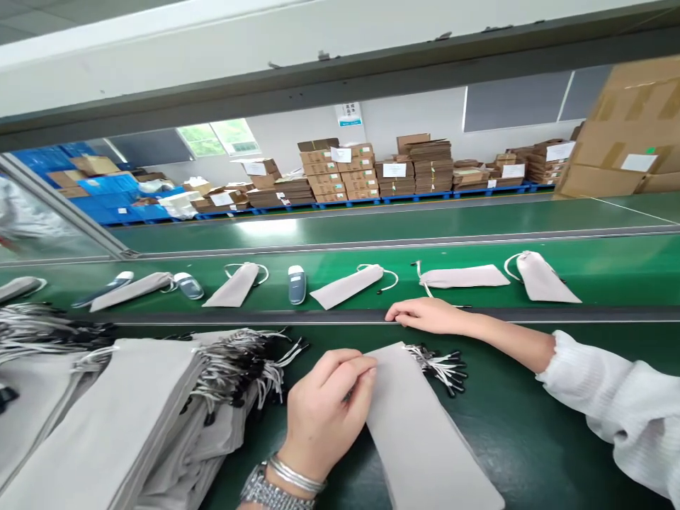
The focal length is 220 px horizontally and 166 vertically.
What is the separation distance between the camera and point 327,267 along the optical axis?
659 millimetres

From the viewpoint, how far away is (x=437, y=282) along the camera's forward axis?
448 millimetres

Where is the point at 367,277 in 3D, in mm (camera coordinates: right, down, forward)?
(66, 72, 522)

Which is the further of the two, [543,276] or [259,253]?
[259,253]

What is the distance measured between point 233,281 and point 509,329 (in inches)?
23.89

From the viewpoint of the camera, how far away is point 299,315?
478 mm

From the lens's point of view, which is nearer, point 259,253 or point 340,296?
point 340,296

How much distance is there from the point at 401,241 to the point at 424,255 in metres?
0.204

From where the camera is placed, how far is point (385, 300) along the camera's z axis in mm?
469

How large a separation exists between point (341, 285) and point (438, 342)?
0.253 meters

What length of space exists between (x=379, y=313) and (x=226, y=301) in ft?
1.205

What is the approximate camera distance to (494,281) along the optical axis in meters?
0.419

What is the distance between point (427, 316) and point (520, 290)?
23.5 centimetres

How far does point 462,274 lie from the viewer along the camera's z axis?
17.59 inches

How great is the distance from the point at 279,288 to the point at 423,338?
0.394 metres

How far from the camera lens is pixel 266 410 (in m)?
0.315

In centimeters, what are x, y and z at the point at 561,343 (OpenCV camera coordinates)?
(26.1, 13.9, 22.2)

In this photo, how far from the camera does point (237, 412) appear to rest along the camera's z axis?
0.288 m

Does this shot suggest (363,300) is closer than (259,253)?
Yes

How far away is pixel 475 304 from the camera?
1.294 feet

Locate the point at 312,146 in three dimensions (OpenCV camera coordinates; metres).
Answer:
(-0.360, -1.989, 3.213)
